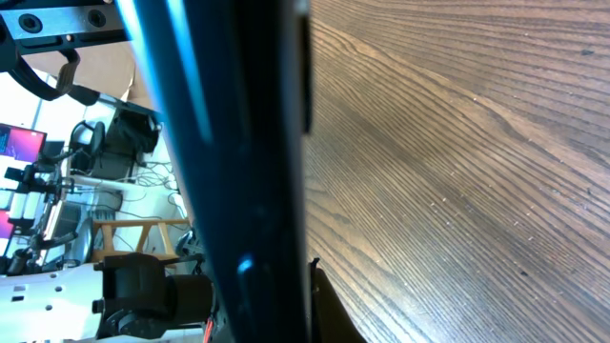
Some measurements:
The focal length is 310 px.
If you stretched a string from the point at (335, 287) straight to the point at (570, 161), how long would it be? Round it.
23 cm
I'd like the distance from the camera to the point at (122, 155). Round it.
372 cm
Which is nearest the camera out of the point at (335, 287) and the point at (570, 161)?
The point at (570, 161)
